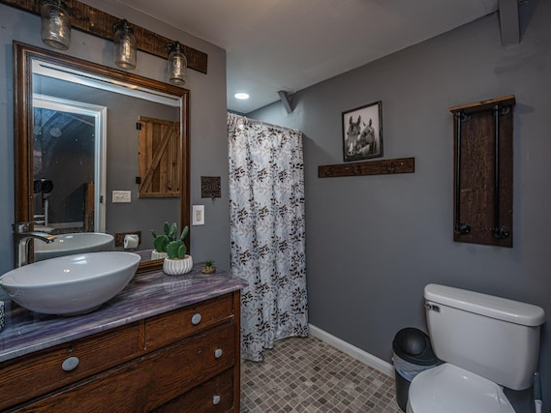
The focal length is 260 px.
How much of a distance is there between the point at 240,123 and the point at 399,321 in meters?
1.91

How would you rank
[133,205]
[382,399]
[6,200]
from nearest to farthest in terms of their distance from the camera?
[6,200]
[133,205]
[382,399]

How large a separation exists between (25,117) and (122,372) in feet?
3.77

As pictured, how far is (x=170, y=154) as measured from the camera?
1.60 m

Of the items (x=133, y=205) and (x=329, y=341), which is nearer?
(x=133, y=205)

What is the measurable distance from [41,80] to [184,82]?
2.21 feet

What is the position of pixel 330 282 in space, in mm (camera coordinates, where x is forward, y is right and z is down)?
(2407, 491, 688)

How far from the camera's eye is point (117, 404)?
3.17 ft

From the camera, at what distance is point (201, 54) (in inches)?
67.5

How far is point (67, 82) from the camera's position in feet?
4.11

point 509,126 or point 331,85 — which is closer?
point 509,126

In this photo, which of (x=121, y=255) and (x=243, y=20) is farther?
(x=243, y=20)

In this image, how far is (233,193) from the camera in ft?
6.81

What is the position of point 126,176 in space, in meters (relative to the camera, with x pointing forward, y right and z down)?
(1.46, -0.84, -0.17)

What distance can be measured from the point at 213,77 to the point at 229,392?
189 centimetres

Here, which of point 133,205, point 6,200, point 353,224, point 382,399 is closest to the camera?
point 6,200

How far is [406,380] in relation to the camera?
163cm

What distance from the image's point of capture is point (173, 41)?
1591 millimetres

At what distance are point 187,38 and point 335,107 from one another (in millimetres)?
1280

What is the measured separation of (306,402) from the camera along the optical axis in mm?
1712

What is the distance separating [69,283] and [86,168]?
2.40 feet

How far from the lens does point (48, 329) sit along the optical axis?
86cm

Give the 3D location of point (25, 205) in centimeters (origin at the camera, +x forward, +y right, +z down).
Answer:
(112, -110, 0)
